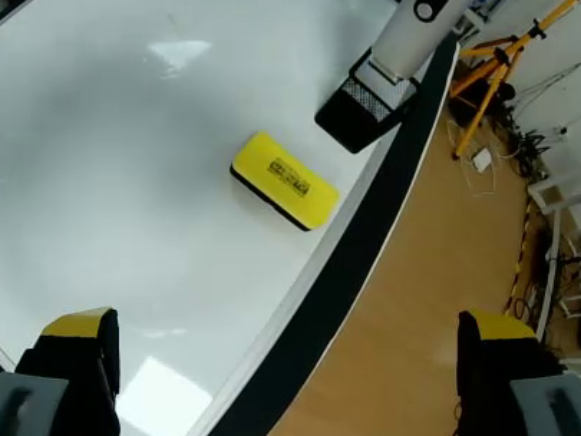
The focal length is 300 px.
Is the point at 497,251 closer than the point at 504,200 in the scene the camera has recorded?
Yes

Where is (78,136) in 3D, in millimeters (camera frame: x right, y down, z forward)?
(-226, -79, 255)

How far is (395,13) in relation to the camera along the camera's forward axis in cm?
21.7

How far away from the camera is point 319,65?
1.262ft

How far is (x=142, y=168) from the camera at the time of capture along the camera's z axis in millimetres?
276

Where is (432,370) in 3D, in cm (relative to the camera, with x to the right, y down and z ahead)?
(70.6, 79.0, 126.8)

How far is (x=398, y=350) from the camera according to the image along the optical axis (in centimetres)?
122.9

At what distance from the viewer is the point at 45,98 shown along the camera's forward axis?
0.244 meters

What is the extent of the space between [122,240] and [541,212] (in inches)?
114.17

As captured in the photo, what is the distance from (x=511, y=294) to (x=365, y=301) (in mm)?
1232

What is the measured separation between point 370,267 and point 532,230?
2.363 m

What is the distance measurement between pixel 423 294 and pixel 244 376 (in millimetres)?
1295

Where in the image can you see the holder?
(356,111)

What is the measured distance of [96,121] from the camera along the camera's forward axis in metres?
0.265

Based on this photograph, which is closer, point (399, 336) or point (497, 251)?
point (399, 336)

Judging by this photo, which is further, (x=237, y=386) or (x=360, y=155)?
(x=360, y=155)

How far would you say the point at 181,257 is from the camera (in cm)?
27.4

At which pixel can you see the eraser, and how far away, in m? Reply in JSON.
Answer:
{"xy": [286, 178], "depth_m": 0.299}

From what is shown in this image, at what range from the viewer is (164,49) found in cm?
30.9
